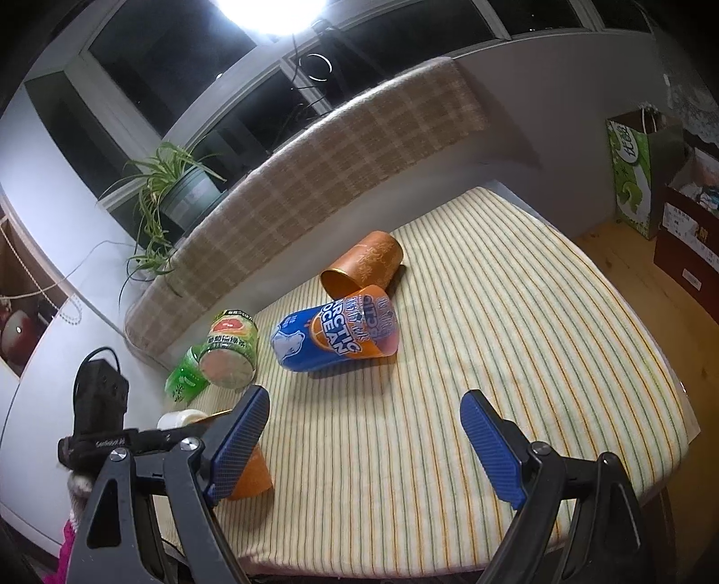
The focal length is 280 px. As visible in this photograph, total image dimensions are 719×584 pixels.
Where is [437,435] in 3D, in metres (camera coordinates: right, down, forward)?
(0.057, 0.092, 0.186)

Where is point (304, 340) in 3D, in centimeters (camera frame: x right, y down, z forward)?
(-5.3, 2.7, 25.8)

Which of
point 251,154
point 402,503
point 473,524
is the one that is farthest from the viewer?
point 251,154

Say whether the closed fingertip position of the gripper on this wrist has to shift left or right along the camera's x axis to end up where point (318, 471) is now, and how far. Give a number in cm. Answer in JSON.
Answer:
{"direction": "left", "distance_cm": 4.0}

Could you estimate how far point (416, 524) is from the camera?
5.82 inches

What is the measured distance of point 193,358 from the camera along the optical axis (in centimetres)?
42.2

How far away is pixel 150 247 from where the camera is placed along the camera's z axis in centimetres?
38.3

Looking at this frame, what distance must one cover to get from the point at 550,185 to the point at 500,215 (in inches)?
9.65

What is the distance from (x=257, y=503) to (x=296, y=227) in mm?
397

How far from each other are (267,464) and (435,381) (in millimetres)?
200

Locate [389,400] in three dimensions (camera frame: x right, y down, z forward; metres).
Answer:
(0.024, 0.077, 0.231)

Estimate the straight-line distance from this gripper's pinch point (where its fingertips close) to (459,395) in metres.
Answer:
0.104

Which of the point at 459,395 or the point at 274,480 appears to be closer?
the point at 459,395

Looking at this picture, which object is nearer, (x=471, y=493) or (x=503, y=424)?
(x=503, y=424)

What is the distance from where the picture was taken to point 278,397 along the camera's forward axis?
0.315m

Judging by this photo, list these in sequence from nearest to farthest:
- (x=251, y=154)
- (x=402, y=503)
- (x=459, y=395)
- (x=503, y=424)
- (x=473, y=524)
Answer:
(x=503, y=424), (x=473, y=524), (x=402, y=503), (x=459, y=395), (x=251, y=154)

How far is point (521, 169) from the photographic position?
37.3cm

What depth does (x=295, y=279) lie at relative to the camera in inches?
19.60

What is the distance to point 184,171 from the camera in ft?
1.541

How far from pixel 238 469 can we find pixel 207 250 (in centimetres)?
46.1

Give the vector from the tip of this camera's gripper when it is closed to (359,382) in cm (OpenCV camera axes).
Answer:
(-0.3, 3.2, 13.4)

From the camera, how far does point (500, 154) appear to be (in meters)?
0.357

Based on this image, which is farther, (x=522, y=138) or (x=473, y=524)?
(x=522, y=138)

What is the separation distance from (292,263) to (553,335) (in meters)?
0.417

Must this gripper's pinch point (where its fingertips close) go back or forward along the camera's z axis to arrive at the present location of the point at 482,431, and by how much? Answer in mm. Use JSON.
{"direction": "back", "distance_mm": 40}

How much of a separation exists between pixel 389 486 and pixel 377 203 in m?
0.385

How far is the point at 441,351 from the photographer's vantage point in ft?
0.762
